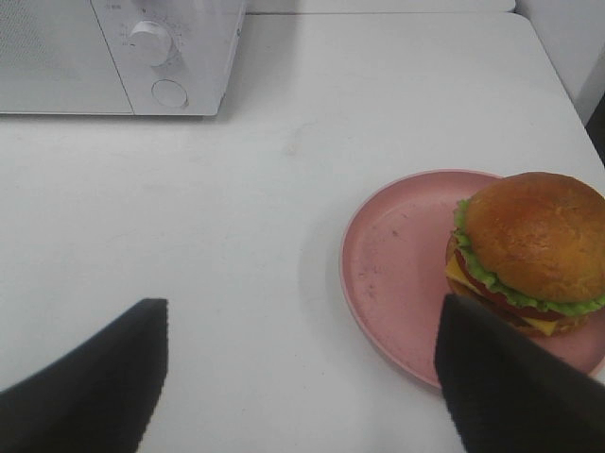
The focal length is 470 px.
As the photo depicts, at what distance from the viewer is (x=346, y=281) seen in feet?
1.231

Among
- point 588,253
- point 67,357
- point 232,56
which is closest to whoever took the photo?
point 67,357

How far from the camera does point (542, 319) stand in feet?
1.052

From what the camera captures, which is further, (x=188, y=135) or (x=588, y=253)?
(x=188, y=135)

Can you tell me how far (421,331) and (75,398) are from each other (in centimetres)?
31.9

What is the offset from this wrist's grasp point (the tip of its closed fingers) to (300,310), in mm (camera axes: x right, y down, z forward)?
(-2, 51, 261)

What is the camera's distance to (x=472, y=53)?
0.608 metres

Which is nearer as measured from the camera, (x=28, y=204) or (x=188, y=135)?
(x=28, y=204)

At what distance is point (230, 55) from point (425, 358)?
1.327 ft

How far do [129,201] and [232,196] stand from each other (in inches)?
3.92

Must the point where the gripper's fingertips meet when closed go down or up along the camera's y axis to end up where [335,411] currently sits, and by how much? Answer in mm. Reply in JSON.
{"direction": "down", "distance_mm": 111}

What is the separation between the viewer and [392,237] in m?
0.416

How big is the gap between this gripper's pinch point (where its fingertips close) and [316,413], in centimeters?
23.8

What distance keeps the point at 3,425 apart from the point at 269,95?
526 mm

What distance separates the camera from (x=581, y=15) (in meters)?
0.536

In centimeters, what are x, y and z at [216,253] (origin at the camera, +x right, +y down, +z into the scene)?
(-7.7, 4.0, 42.1)

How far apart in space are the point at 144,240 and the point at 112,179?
9.2 cm

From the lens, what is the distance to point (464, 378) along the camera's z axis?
10.5 centimetres

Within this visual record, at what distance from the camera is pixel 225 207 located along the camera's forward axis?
455mm

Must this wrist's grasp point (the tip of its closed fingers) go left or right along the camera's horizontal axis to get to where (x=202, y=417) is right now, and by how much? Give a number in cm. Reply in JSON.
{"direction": "left", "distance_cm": 7.0}

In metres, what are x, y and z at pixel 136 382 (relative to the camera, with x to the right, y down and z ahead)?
(-0.034, 0.036, 0.098)

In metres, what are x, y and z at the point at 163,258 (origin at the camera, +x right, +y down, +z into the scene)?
(-0.123, 0.044, 0.419)

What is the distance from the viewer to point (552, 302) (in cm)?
31.3

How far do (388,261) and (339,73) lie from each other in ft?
0.943

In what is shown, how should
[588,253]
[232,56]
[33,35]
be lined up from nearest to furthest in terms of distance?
[588,253], [33,35], [232,56]

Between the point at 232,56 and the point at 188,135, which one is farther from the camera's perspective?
the point at 232,56

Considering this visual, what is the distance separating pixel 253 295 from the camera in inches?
15.43
